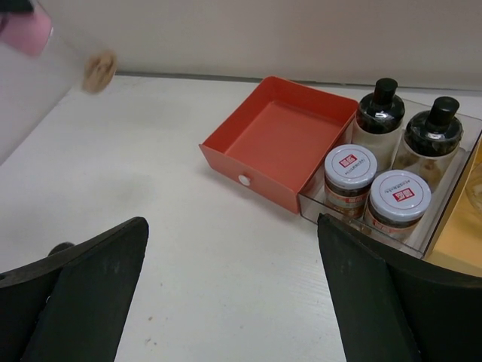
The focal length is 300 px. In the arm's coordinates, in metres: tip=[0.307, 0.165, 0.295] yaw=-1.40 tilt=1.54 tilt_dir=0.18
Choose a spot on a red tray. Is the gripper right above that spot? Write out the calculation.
Red tray: pixel (272, 145)
Spot straight below the gripper: (289, 333)
Gap right in the picture ≈ 0.002 m
Gap up in the picture ≈ 0.300 m
Picture right, in the arm's axes = (cos(yaw), sin(yaw)) = (cos(-1.40), sin(-1.40)) = (0.170, -0.985)
Picture up, in the arm's axes = (-sin(yaw), cos(yaw)) = (0.985, 0.170)
Move = gap right * picture right + gap up * picture up = 0.002 * (0.170, -0.985) + 0.300 * (0.985, 0.170) = (0.296, 0.049) m
Goal = tip + move = (0.307, 0.165) + (0.296, 0.049) = (0.603, 0.214) m
Distance to move = sqrt(0.296^2 + 0.049^2) = 0.300 m
Lined up (within 0.02 m)? 0.300 >= 0.02, so no
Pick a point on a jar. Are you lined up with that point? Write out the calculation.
Jar: pixel (350, 165)
Spot straight below the gripper: (289, 333)
Gap right in the picture ≈ 0.101 m
Gap up in the picture ≈ 0.160 m
Picture right, in the arm's axes = (cos(yaw), sin(yaw)) = (cos(-1.40), sin(-1.40)) = (0.170, -0.985)
Picture up, in the arm's axes = (-sin(yaw), cos(yaw)) = (0.985, 0.170)
Move = gap right * picture right + gap up * picture up = 0.101 * (0.170, -0.985) + 0.160 * (0.985, 0.170) = (0.175, -0.072) m
Goal = tip + move = (0.307, 0.165) + (0.175, -0.072) = (0.482, 0.093) m
Distance to move = sqrt(0.175^2 + (-0.072)^2) = 0.189 m
Lined up (within 0.02 m)? 0.189 >= 0.02, so no
